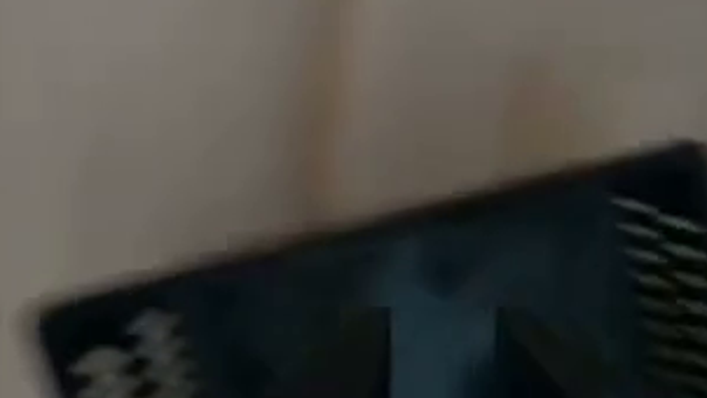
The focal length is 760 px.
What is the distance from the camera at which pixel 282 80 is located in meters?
0.206

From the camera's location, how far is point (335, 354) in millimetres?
87

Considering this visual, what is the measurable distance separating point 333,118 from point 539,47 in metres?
0.058

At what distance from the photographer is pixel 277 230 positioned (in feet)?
0.705

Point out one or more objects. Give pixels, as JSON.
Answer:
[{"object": "black basket", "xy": [401, 333]}]

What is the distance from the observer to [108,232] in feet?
0.718

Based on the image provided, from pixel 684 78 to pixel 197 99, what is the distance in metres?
0.130

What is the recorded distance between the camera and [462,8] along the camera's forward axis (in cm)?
19.8

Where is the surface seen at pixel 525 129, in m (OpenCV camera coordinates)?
(0.047, -0.019, 0.203)

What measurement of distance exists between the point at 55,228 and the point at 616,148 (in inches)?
6.26

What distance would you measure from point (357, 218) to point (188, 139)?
0.051m

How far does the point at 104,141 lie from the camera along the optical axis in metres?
0.213

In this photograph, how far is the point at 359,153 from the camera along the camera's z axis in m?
0.208

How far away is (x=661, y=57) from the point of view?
19.6 centimetres

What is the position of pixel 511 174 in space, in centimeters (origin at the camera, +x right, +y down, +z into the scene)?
(4.3, -0.7, 20.6)
